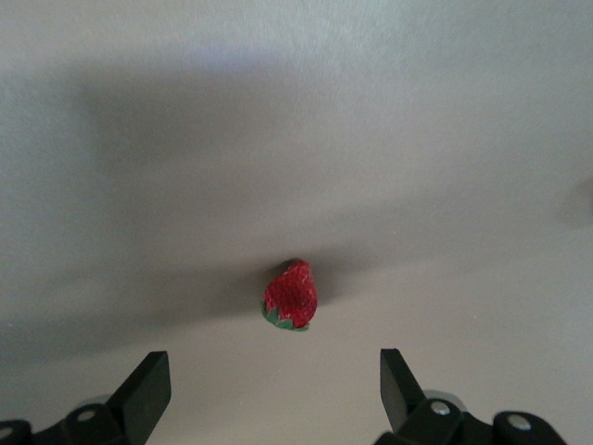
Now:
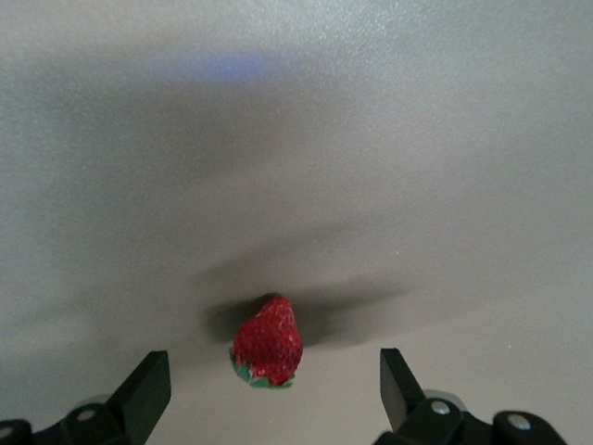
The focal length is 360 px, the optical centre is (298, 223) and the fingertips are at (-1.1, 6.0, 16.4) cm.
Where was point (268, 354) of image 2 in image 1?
[294, 302]
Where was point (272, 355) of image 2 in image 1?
[297, 303]
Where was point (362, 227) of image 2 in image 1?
[367, 209]
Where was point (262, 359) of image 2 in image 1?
[289, 305]
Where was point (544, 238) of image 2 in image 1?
[513, 225]
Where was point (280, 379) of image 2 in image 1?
[301, 322]
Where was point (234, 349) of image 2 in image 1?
[265, 299]
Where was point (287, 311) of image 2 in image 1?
[308, 271]
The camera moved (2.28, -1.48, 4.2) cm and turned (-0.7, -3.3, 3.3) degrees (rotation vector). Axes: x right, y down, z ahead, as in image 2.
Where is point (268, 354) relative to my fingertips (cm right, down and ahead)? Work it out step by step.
Match in image 1: (294, 302)
Lens distortion: small
With the camera's turn undone = (294, 302) rotated by (0.7, 3.3, -3.3) degrees = (319, 297)
Shift in y = 297 - 354 = -57 px
Pixels from centre = 297 - 223 = 74 px
Depth = (focal length × move down - pixels from centre × move ahead) / shift = (360 × (-1.48) - 74 × 4.2) / (-57) = (-532.8 - 310.8) / (-57) = -843.6 / (-57) = 14.8 cm
Right of the camera = (x - centre x) × depth / focal length = (268 - 298) × 14.8 / 360 = -1.2 cm
Down from the camera = (y - centre y) × depth / focal length = (354 - 223) × 14.8 / 360 = 5.4 cm
From the fingertips = (right, down, depth) - fingertips = (-1.2, 5.4, 14.8) - (-1.1, 6.0, 16.4) = (-0.1, -0.6, -1.6) cm
Is that point where the fingertips would close? yes
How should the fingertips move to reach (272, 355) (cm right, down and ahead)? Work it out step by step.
Match in image 1: (297, 303)
Lens distortion: small
With the camera's turn undone = (297, 303) rotated by (0.7, 3.3, -3.3) degrees = (322, 298)
Shift in y = 298 - 355 = -57 px
Pixels from centre = 298 - 223 = 75 px
Depth = (focal length × move down - pixels from centre × move ahead) / shift = (360 × (-1.48) - 75 × 4.2) / (-57) = (-532.8 - 315) / (-57) = -847.8 / (-57) = 14.9 cm
Right of the camera = (x - centre x) × depth / focal length = (272 - 298) × 14.9 / 360 = -1.1 cm
Down from the camera = (y - centre y) × depth / focal length = (355 - 223) × 14.9 / 360 = 5.5 cm
From the fingertips = (right, down, depth) - fingertips = (-1.1, 5.5, 14.9) - (-1.1, 6.0, 16.4) = (0.0, -0.5, -1.5) cm
Is that point where the fingertips would close? yes
